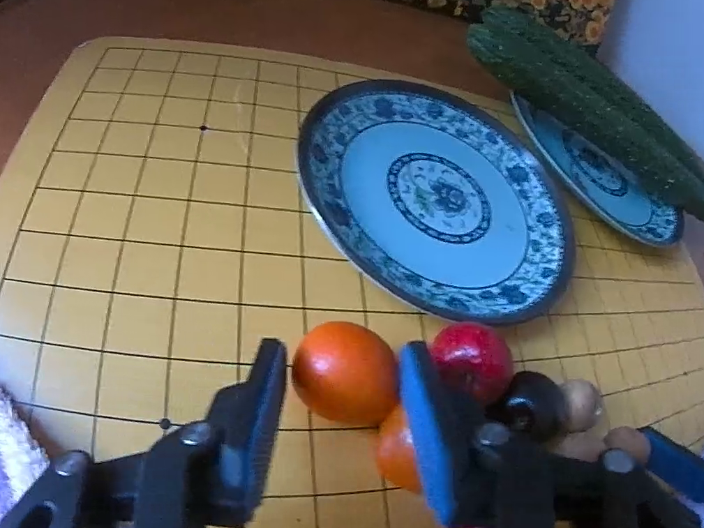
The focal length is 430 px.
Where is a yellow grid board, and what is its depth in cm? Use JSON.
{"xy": [141, 246], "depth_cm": 15.1}
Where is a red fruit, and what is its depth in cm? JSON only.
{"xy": [471, 356], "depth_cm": 13.0}
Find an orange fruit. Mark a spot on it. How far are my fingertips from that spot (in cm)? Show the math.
Where the fingertips would meet: at (338, 353), depth ≈ 13.1 cm
Orange fruit: at (343, 369), depth ≈ 12.0 cm
Forward = object depth - fingertip depth = 12.0 - 13.1 = -1.1 cm
Right of the fingertips ≈ 0.1 cm
Down from the fingertips ≈ 0.2 cm
Total distance = √(forward² + right² + down²) = √((-1.1)² + 0.1² + 0.2²) = 1.1 cm
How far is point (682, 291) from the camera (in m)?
0.24
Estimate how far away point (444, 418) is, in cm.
8.5
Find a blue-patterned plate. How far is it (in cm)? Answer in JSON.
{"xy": [425, 192], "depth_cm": 20.2}
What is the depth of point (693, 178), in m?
0.24
